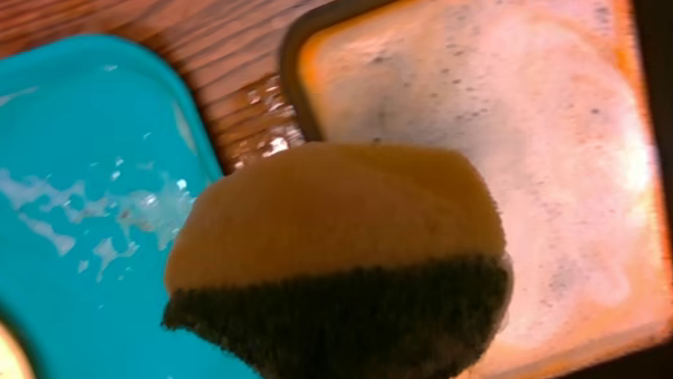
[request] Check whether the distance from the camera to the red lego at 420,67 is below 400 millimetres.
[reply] no red lego in this image
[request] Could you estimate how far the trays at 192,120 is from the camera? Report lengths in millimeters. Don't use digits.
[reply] two hundred thirty millimetres
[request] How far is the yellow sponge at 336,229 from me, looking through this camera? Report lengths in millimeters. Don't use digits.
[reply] seventy-four millimetres
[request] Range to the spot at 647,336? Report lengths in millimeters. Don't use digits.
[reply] two hundred sixty-one millimetres
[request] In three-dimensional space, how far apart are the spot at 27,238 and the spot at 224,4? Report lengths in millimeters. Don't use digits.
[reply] one hundred eighty-two millimetres
